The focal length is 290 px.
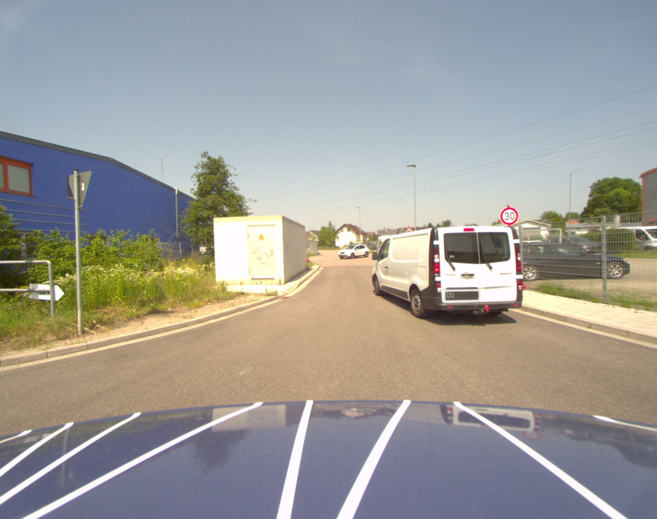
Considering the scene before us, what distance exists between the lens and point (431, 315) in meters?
5.76

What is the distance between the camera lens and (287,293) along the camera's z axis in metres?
11.0

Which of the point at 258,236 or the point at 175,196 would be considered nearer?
the point at 258,236

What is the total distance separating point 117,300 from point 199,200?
61.8 ft

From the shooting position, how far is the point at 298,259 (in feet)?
50.8

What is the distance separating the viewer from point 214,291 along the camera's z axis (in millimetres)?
9587

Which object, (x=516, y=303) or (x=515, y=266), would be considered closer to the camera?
(x=516, y=303)

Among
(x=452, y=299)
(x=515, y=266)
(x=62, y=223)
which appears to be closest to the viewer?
(x=452, y=299)

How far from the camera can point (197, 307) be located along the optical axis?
7929mm

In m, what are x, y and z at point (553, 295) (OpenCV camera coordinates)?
(6.29, 1.00, 8.55)

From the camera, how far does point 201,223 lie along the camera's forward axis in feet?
77.2

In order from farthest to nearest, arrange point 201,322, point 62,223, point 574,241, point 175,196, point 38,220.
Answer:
point 175,196, point 62,223, point 38,220, point 574,241, point 201,322

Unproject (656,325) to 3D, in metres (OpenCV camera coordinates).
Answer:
(6.16, 1.24, 5.88)

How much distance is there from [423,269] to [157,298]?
7.53m

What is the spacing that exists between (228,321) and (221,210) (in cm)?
1811

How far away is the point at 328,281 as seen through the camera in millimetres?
14715

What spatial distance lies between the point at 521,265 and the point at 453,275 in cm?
179

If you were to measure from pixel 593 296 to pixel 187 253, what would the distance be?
90.9 feet

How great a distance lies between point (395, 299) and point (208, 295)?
19.4 feet

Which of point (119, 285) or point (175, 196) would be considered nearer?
point (119, 285)

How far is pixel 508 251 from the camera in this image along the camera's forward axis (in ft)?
20.3

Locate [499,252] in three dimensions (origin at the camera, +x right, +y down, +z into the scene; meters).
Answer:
(3.64, -0.15, 6.45)

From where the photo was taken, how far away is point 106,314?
6.73 m
